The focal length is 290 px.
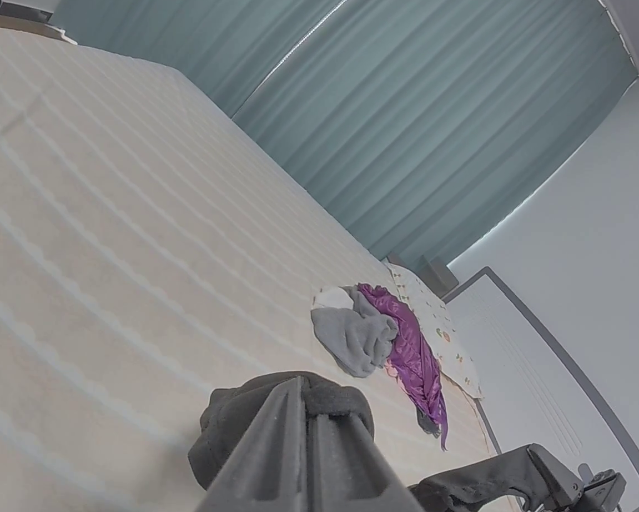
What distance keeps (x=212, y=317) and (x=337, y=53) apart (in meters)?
1.566

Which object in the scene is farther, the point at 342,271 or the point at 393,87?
the point at 393,87

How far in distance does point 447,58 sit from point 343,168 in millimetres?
905

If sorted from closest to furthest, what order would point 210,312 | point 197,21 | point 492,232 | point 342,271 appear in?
point 210,312 < point 342,271 < point 197,21 < point 492,232

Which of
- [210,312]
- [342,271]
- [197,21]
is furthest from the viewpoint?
[197,21]

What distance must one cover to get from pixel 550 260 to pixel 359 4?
1.722 meters

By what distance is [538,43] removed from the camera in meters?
1.254

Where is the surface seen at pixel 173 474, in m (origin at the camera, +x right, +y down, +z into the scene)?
(-0.135, 0.209, 0.215)

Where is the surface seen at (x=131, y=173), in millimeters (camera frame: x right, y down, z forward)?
(-336, -145, 443)

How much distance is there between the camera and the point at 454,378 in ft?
3.484

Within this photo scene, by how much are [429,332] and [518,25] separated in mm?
1865

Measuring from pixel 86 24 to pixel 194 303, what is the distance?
2255 millimetres

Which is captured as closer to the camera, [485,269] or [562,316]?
[562,316]

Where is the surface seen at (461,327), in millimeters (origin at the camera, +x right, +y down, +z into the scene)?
(770, 393, 1457)

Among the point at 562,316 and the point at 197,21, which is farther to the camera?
the point at 197,21

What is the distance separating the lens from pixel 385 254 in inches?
76.09

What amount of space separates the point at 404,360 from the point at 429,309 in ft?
1.821

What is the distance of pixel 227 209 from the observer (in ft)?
2.095

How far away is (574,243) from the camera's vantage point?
47.70 inches

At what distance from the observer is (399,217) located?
1805 mm

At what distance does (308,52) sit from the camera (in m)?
1.367

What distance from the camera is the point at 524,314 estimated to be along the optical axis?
1.216 meters

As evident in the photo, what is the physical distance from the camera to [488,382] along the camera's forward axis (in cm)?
112.7
